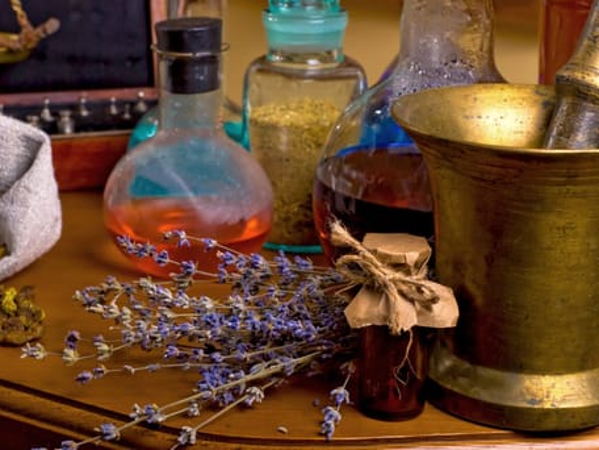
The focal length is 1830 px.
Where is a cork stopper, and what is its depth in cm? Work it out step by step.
Pixel: (191, 53)
Edges: (187, 17), (195, 92)
Span in pixels = sqrt((195 - 187)**2 + (92 - 17)**2) = 75 px
Actual span ~ 3.8 cm
Distance = focal length * actual span / span in pixels = 1830 * 3.8 / 75 = 92.7 cm
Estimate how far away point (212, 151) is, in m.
0.967
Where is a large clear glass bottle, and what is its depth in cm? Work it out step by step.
Pixel: (188, 162)
Edges: (177, 270), (191, 17)
Span in pixels = sqrt((191 - 177)**2 + (270 - 17)**2) = 253 px
Actual span ~ 13.2 cm
Distance = focal length * actual span / span in pixels = 1830 * 13.2 / 253 = 95.5 cm
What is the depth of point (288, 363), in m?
0.804
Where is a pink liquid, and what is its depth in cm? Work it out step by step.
Pixel: (189, 221)
Edges: (105, 226), (268, 232)
Span in pixels = sqrt((268 - 105)**2 + (232 - 226)**2) = 163 px
Actual span ~ 8.5 cm
Distance = focal length * actual span / span in pixels = 1830 * 8.5 / 163 = 95.4 cm
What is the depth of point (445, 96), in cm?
82.0
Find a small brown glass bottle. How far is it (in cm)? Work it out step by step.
Pixel: (393, 373)
Edges: (388, 420), (397, 334)
Span in pixels = sqrt((397 - 388)**2 + (420 - 334)**2) = 86 px
Actual span ~ 3.7 cm
Distance = focal length * actual span / span in pixels = 1830 * 3.7 / 86 = 78.7 cm
